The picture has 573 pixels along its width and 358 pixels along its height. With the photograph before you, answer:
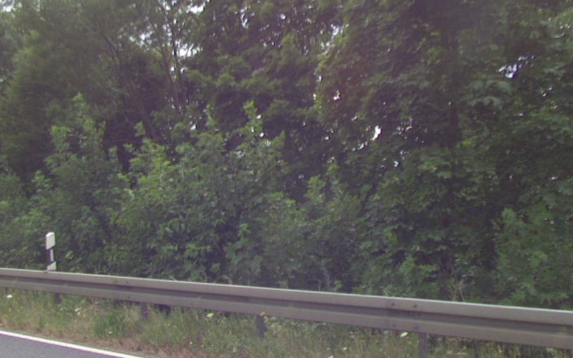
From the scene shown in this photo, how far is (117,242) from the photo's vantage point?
12092mm

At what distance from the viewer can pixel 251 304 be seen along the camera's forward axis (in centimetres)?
747

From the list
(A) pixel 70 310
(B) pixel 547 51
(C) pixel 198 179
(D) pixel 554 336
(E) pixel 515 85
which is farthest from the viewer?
(C) pixel 198 179

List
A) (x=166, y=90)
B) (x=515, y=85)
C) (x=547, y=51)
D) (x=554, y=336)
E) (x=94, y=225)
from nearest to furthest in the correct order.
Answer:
1. (x=554, y=336)
2. (x=515, y=85)
3. (x=547, y=51)
4. (x=94, y=225)
5. (x=166, y=90)

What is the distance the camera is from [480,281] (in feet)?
31.6

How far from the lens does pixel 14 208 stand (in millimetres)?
15641

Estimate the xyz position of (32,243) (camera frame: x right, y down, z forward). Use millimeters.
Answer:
(-5349, 1313, 13753)

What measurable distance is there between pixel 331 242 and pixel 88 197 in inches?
252

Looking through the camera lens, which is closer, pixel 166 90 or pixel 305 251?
pixel 305 251

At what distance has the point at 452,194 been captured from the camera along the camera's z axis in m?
8.94

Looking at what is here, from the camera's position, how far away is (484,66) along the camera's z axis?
334 inches

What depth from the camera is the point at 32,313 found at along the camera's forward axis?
9.92 meters

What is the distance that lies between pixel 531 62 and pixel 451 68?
1.03 meters

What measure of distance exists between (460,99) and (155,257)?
5912 millimetres

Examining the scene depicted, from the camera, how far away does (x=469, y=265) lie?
9.55 m

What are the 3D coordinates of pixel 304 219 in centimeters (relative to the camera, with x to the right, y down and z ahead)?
(27, 65, 1094)

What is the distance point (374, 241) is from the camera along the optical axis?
9863mm

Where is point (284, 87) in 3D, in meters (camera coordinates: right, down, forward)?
(-0.08, -2.11, 16.43)

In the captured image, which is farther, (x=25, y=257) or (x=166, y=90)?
(x=166, y=90)

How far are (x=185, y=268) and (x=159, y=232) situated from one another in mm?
1058

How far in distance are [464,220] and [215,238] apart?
3530 mm

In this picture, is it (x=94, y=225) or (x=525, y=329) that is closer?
(x=525, y=329)

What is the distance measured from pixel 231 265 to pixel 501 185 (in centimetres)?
423
